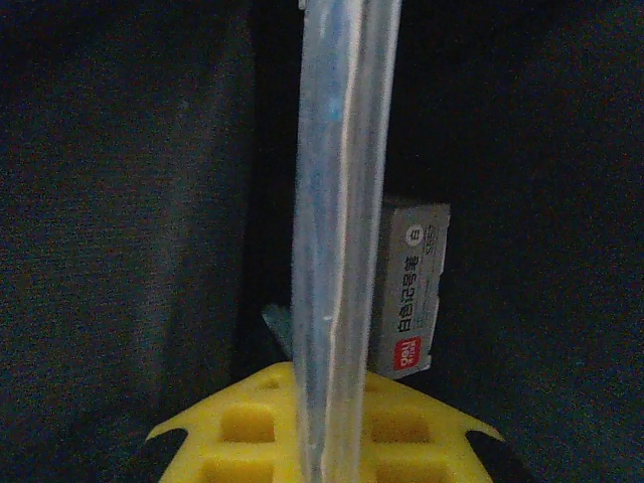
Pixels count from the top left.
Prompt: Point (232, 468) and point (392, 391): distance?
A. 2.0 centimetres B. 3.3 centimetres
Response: B. 3.3 centimetres

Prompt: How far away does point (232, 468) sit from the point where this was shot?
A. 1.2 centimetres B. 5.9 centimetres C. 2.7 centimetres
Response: B. 5.9 centimetres

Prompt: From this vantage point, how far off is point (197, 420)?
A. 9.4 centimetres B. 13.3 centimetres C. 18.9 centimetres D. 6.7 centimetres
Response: D. 6.7 centimetres

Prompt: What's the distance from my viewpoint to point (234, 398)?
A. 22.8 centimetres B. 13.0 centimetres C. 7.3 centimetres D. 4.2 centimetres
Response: C. 7.3 centimetres

